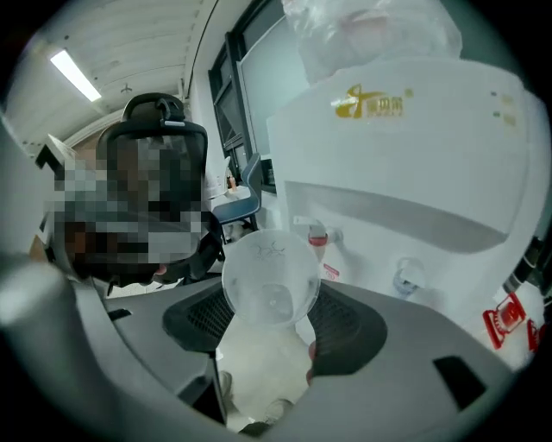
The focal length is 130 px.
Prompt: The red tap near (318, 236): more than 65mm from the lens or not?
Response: yes

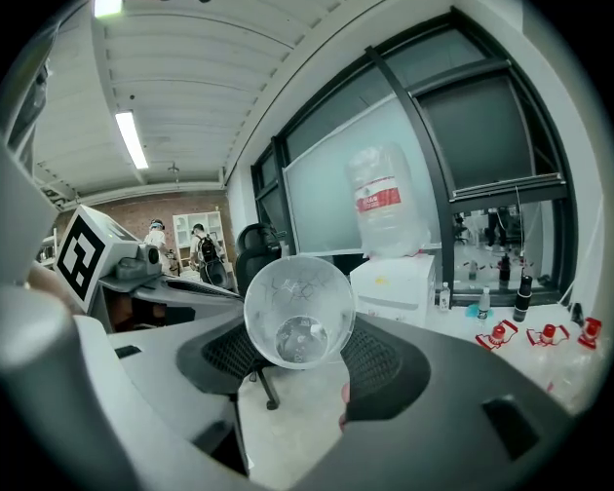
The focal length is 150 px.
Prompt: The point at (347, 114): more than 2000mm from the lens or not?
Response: no

